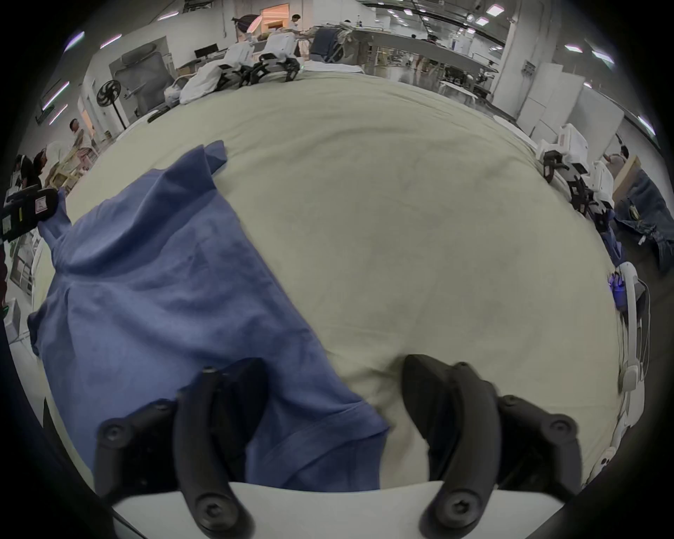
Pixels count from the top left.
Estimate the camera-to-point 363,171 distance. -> about 16.6 cm
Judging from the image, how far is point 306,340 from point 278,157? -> about 17.2 cm
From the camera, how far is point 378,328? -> about 10.5 cm
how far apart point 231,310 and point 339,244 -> about 7.8 cm
